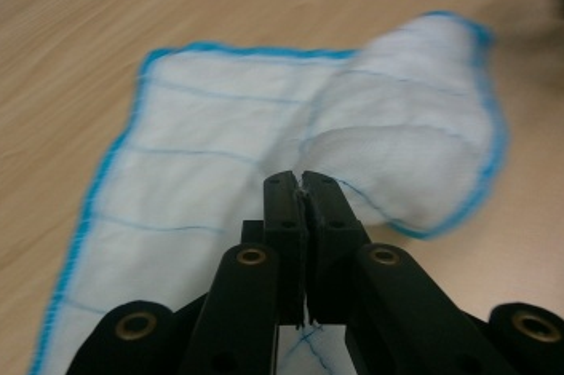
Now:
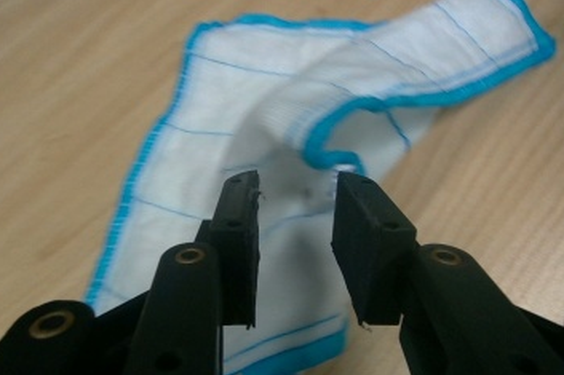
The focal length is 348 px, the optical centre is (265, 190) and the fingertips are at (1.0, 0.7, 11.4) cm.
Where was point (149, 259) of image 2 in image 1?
[109, 270]
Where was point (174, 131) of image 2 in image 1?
[131, 150]
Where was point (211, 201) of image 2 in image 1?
[168, 214]
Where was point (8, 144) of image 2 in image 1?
out of view
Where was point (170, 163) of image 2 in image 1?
[128, 180]
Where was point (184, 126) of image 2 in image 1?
[140, 146]
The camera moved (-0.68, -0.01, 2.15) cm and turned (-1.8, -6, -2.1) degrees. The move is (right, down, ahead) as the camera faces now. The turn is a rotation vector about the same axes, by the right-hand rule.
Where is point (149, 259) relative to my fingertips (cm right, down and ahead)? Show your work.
Same point in image 1: (109, 270)
Lens distortion: small
With the camera's turn undone = (109, 270) rotated by (1.8, 6, 2.1) degrees = (149, 251)
Disparity in y = 251 - 259 = -8 px, too small to triangulate
Estimated depth ≈ 16.4 cm
Right of the camera = (x - centre x) × depth / focal length = (149 - 265) × 16.4 / 348 = -5.5 cm
Down from the camera = (y - centre y) × depth / focal length = (259 - 190) × 16.4 / 348 = 3.3 cm
From the fingertips = (right, down, depth) - fingertips = (-5.5, 3.3, 16.4) - (1.0, 0.7, 11.4) = (-6.5, 2.6, 5.0) cm
Between the fingers? no
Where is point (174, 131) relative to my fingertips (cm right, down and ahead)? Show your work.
Same point in image 1: (131, 150)
Lens distortion: small
With the camera's turn undone = (131, 150) rotated by (1.8, 6, 2.1) degrees = (173, 136)
Disparity in y = 136 - 131 = 5 px, too small to triangulate
Estimated depth ≈ 19.5 cm
Right of the camera = (x - centre x) × depth / focal length = (174 - 265) × 19.5 / 348 = -5.1 cm
Down from the camera = (y - centre y) × depth / focal length = (131 - 190) × 19.5 / 348 = -3.3 cm
From the fingertips = (right, down, depth) - fingertips = (-5.1, -3.3, 19.5) - (1.0, 0.7, 11.4) = (-6.1, -4.0, 8.1) cm
Between the fingers? no
